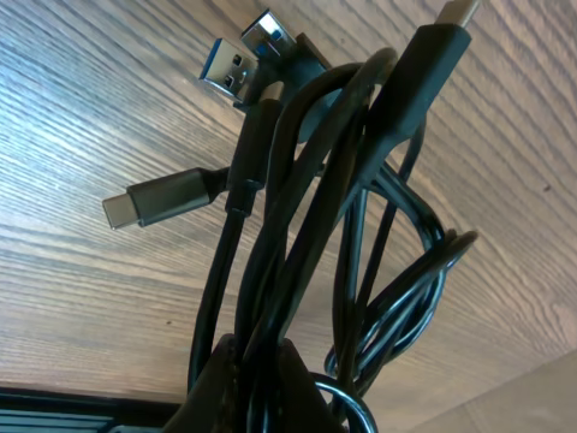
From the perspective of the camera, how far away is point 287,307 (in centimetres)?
8.2

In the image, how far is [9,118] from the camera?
17.1 cm

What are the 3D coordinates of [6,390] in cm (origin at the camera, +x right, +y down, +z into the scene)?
(-25.0, 15.4, 32.6)

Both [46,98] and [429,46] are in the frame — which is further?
[46,98]

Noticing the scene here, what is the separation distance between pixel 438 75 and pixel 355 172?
1.04 inches

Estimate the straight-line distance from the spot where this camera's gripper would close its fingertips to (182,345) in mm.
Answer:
287

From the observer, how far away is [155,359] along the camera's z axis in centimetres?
35.8

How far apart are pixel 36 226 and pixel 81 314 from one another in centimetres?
9.6

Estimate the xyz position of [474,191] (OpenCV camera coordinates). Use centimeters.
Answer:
(14.0, -1.9, 30.4)

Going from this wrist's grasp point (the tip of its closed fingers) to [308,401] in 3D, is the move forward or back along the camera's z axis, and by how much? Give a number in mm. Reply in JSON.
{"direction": "back", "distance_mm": 32}

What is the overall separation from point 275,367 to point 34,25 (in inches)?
6.40

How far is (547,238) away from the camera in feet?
1.271

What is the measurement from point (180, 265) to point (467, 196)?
22.1 cm

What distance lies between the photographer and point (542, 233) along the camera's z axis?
0.380m

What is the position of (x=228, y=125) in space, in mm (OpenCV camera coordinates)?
(-32, -48, 207)

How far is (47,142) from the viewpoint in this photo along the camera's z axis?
0.184m

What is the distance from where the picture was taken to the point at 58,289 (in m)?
0.258

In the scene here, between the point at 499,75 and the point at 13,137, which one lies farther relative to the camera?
the point at 499,75

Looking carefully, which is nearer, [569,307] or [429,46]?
[429,46]

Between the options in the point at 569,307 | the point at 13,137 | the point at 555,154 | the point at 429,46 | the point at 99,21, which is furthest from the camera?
the point at 569,307

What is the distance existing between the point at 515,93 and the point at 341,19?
0.425 feet

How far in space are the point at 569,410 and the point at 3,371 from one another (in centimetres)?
80.5

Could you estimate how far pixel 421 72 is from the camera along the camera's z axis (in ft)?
0.276

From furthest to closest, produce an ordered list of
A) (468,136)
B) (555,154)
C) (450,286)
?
1. (450,286)
2. (555,154)
3. (468,136)

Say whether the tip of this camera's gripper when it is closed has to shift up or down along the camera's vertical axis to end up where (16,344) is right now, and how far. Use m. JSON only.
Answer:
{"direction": "down", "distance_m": 0.066}

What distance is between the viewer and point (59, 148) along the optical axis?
188 mm

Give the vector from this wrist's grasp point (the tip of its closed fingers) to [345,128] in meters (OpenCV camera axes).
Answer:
(0.020, -0.053, -0.010)
